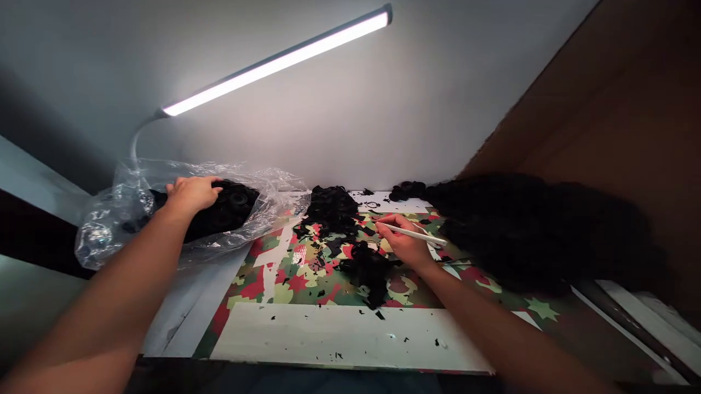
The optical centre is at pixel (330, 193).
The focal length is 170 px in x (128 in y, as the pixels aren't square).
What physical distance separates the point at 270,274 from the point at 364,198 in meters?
0.375

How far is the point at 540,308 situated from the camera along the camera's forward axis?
28.3 cm

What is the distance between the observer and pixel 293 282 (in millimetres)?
323

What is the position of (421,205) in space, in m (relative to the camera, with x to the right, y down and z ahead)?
(0.283, 0.051, 0.529)

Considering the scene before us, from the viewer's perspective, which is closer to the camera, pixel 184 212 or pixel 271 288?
pixel 184 212

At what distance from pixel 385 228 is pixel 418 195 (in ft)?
1.001

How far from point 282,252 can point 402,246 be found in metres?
0.253

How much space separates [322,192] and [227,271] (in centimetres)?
33.6

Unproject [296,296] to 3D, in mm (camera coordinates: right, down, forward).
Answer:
(-58, 243, 303)

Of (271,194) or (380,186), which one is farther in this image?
(380,186)

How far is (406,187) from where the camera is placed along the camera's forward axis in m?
0.557

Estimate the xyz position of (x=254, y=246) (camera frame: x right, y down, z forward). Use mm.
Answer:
(-174, 164, 397)

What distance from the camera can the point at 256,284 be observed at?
32.0 cm

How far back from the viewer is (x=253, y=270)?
0.342m

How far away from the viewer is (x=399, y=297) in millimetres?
298

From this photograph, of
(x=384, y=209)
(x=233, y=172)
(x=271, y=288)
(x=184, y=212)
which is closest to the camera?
(x=184, y=212)

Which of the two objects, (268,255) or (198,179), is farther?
(268,255)

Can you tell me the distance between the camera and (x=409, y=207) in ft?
1.709

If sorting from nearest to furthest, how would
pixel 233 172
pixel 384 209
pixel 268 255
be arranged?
pixel 268 255 → pixel 233 172 → pixel 384 209

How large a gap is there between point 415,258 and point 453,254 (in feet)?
0.508

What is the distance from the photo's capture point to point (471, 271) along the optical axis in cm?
34.1

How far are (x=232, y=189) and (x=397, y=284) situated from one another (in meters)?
0.441

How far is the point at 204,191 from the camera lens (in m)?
0.315
